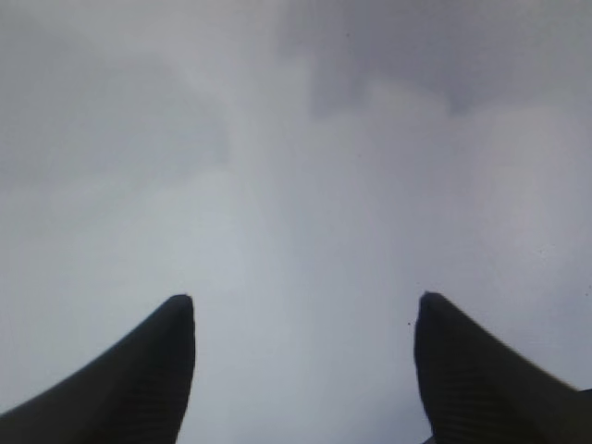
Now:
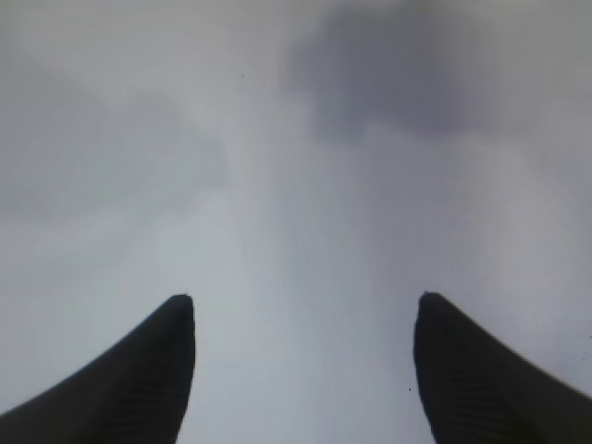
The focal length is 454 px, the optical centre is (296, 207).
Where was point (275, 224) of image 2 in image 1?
[272, 156]
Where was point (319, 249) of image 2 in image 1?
[319, 182]
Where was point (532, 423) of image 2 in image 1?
on the gripper
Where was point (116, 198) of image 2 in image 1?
[102, 127]
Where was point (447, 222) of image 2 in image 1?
[454, 153]
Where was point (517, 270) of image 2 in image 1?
[525, 204]
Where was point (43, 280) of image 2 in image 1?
[31, 215]
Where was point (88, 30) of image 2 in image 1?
out of view
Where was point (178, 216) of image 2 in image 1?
[170, 148]
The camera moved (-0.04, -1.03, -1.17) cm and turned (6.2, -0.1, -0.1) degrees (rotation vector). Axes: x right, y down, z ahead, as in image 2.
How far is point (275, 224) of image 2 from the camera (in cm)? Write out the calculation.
In image 1: (272, 156)
Lens distortion: small
Without the rotation = (272, 156) rotated by (-6.2, 0.1, 0.1) degrees = (273, 205)
Disparity in y = 205 - 224 = -19 px
Pixels from centre = 205 - 207 = -2 px
Depth = (focal length * move down - pixels from centre * move ahead) / disparity = (454 * (-1.03) - (-2) * (-1.17)) / (-19) = (-467.62 - 2.34) / (-19) = -469.96 / (-19) = 24.7 cm
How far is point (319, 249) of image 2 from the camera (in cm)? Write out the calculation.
In image 1: (319, 182)
Lens distortion: small
Without the rotation = (319, 182) rotated by (-6.2, 0.1, 0.1) degrees = (320, 231)
Disparity in y = 231 - 249 = -18 px
Pixels from centre = 231 - 207 = 24 px
Depth = (focal length * move down - pixels from centre * move ahead) / disparity = (454 * (-1.03) - 24 * (-1.17)) / (-18) = (-467.62 - (-28.08)) / (-18) = -439.54 / (-18) = 24.4 cm
